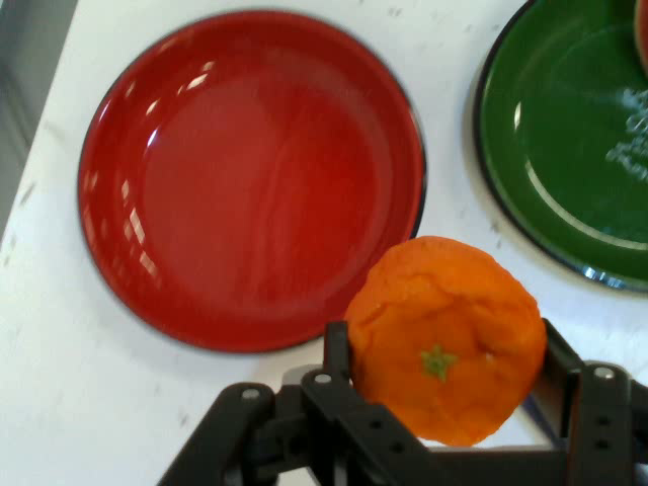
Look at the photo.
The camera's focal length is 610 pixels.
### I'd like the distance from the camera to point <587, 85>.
40.8cm

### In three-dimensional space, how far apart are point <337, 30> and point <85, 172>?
20.4cm

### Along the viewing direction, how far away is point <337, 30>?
41.4cm

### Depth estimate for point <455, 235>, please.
41.2cm

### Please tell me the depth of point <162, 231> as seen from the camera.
44.9cm

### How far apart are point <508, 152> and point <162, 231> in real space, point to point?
24.9cm

